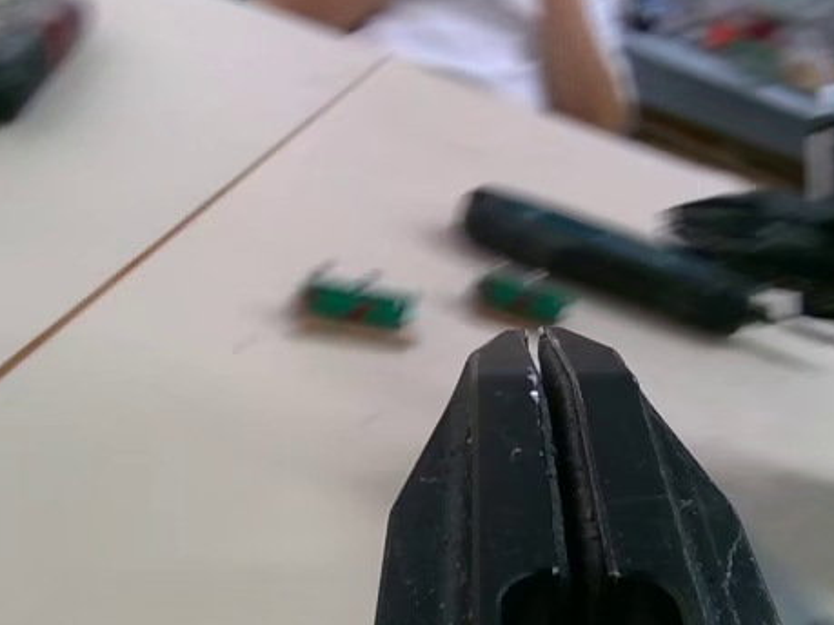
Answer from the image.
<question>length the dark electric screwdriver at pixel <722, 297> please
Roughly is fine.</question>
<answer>187 mm</answer>
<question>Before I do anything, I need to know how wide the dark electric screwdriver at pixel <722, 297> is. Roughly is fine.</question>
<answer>33 mm</answer>
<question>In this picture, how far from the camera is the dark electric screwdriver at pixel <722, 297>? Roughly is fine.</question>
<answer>389 mm</answer>
